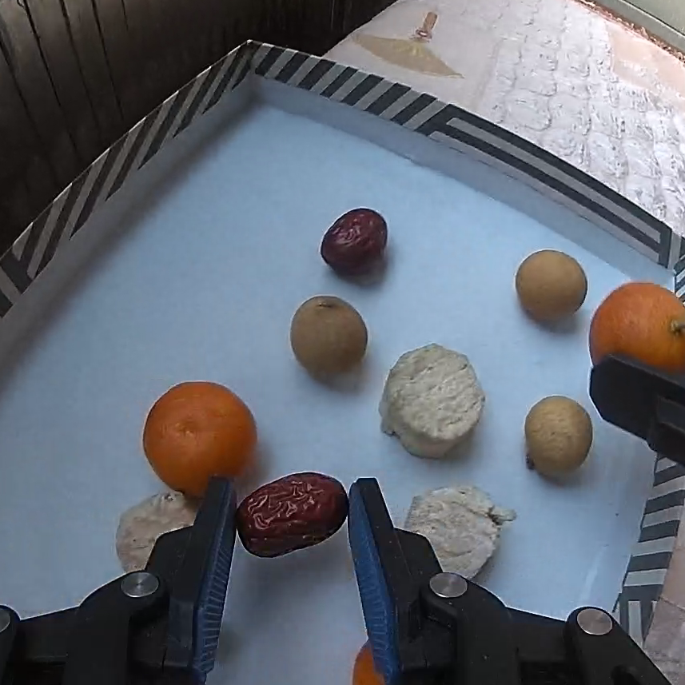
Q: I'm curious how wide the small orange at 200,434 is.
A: 3.1 cm.
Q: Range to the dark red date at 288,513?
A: 11.8 cm.
